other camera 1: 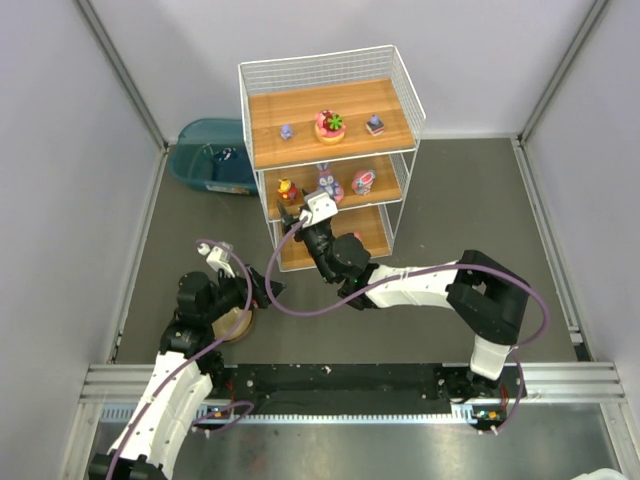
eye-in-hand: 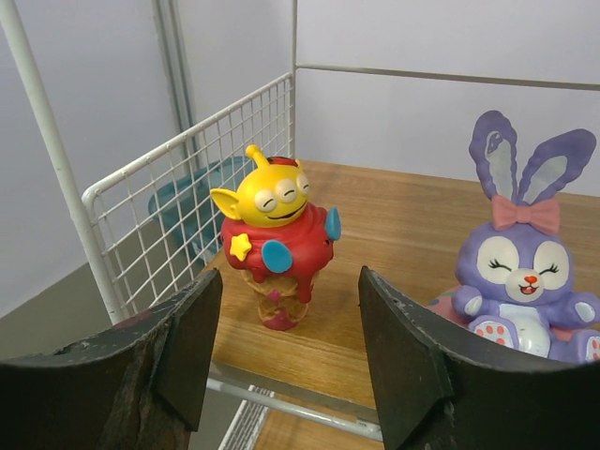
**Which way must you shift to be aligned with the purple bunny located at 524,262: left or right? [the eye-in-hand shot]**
From what I can see, right.

